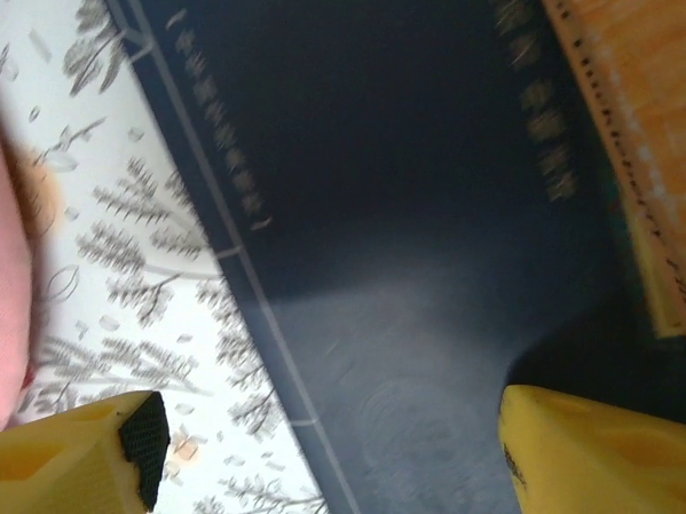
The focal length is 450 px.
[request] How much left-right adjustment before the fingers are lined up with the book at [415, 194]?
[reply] 1.6cm to the right
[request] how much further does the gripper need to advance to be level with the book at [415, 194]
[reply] 1.2cm
